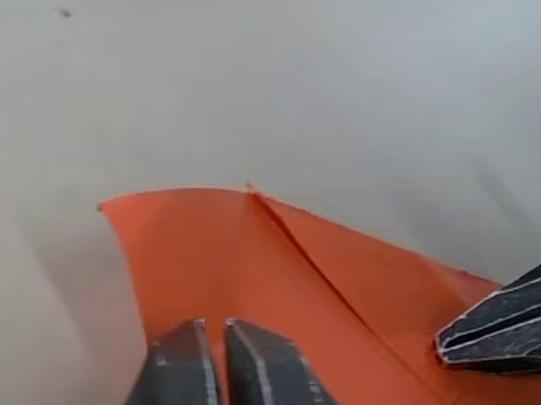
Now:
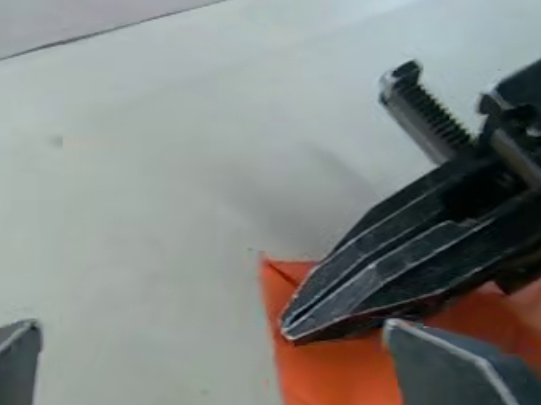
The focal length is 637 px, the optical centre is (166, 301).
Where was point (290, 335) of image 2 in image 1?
moved
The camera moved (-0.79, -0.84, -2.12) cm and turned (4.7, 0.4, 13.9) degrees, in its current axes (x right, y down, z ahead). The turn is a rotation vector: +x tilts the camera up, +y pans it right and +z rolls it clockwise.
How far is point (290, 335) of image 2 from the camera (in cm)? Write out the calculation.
Same point in image 1: it moved, so can't triangulate
Estimated depth ≈ 18.0 cm
